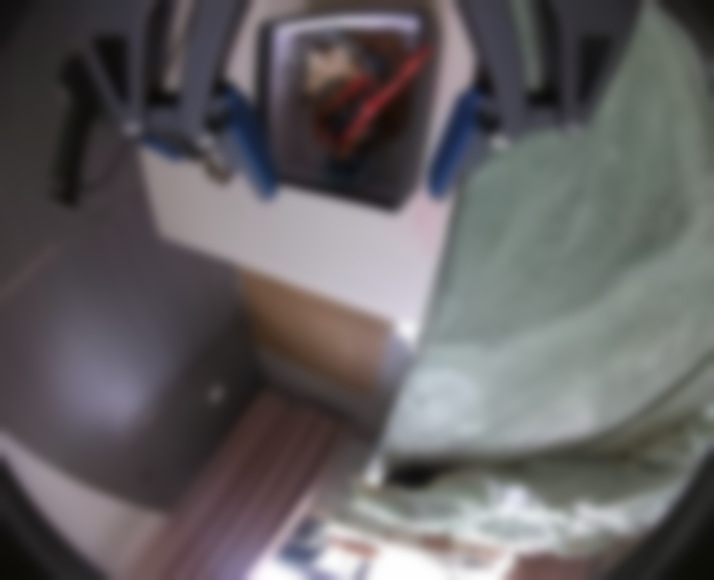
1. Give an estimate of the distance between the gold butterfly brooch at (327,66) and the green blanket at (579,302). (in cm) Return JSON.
{"answer_cm": 26.1}
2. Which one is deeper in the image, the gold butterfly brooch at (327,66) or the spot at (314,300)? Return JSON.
{"answer": "spot at (314,300)"}
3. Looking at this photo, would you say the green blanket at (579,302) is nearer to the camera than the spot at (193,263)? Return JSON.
{"answer": true}
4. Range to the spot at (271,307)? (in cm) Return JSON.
{"answer_cm": 114.2}
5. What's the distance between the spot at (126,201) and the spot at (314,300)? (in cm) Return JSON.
{"answer_cm": 72.2}
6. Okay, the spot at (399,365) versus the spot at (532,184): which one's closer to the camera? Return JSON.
{"answer": "spot at (532,184)"}
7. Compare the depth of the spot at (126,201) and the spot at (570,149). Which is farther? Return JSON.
{"answer": "spot at (126,201)"}
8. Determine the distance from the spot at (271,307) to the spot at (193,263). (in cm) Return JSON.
{"answer_cm": 39.6}
